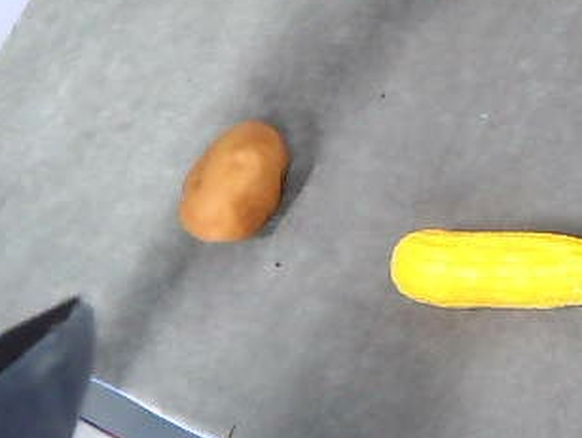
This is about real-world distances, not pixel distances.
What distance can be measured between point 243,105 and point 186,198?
115 millimetres

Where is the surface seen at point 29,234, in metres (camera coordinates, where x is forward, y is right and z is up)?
(0.789, -0.226, -0.012)

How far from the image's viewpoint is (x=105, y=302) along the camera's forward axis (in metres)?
0.69

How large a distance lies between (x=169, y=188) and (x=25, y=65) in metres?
0.32

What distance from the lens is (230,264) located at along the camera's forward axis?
62.4 cm

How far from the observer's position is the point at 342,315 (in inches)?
21.49

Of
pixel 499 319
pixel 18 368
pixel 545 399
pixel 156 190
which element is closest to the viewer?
pixel 18 368

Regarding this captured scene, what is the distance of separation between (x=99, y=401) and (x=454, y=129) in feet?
1.06

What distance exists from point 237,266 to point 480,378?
0.21 m

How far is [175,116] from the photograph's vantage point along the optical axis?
0.74 meters

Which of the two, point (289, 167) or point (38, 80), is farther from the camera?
point (38, 80)

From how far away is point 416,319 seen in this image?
1.674 feet

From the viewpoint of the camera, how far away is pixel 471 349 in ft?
1.57

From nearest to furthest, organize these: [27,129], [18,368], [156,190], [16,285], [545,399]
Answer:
[18,368] → [545,399] → [156,190] → [16,285] → [27,129]

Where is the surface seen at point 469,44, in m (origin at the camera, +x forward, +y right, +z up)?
(0.572, 0.122, 0.120)

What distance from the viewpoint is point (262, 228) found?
0.62 m

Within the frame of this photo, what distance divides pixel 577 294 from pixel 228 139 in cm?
27.8

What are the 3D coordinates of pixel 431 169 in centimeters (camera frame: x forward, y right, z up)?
(54.8, 9.1, 3.2)

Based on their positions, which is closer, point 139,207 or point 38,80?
point 139,207

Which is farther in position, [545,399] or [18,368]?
[545,399]

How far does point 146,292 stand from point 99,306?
0.05m

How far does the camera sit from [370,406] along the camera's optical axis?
19.95 inches

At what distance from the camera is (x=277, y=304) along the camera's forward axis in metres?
0.58
